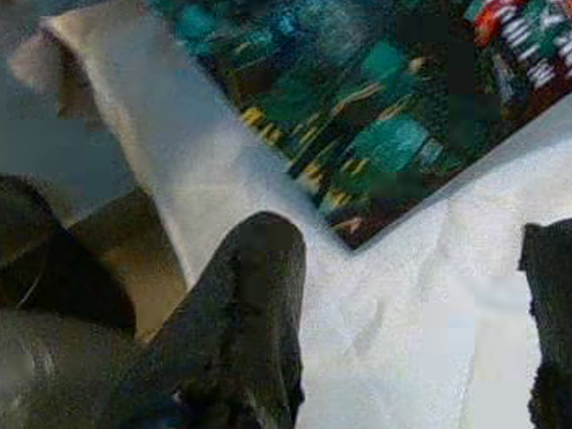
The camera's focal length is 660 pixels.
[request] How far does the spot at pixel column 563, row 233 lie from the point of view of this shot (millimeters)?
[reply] 89 mm.
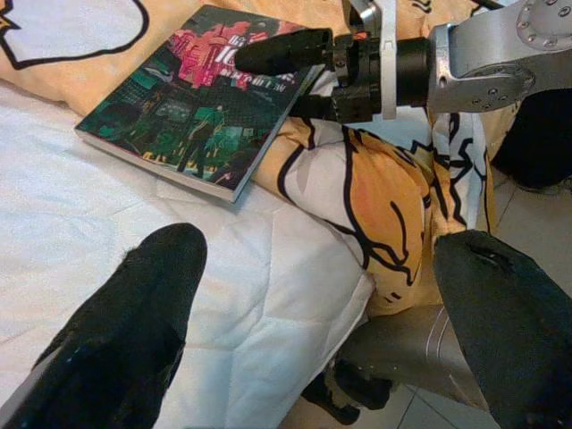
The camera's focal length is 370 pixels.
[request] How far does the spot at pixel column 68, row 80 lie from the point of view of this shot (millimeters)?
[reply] 291 mm.
